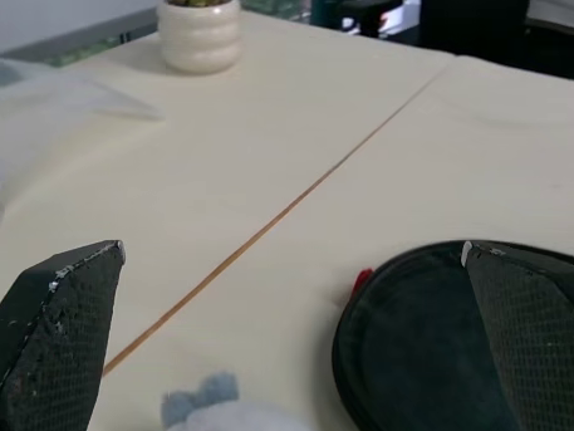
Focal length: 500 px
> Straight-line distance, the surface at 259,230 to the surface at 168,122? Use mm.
Roughly 189 mm
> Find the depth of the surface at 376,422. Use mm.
Roughly 224 mm
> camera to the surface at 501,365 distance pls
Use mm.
Roughly 91 mm
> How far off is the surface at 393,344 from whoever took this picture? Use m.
Roughly 0.266 m
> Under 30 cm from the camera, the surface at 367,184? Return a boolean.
False
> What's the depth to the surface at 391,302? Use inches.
Roughly 11.3 in
